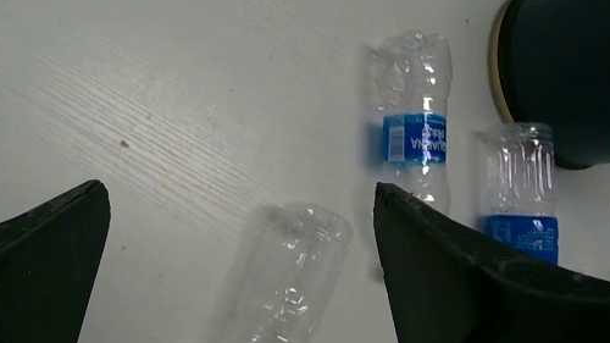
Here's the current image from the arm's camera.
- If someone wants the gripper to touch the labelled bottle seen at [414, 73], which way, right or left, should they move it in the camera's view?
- Right
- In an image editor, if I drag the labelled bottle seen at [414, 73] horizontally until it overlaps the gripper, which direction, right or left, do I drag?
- Left
